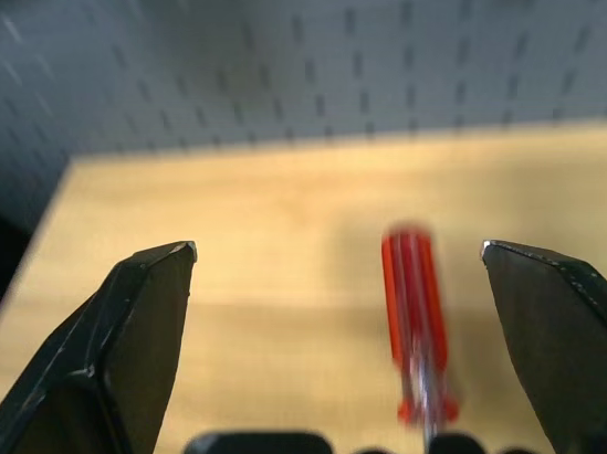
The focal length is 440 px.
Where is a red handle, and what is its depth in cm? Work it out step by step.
Pixel: (416, 317)
Opposite edges: (389, 336), (445, 330)
Size in pixels = √((445 - 389)² + (336 - 330)²) = 56 px
True size ≈ 2.3 cm
Distance = focal length × true size / size in pixels = 440 × 2.3 / 56 = 18.1 cm
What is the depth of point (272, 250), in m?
0.241
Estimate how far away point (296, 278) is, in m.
0.227
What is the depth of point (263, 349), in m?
0.212
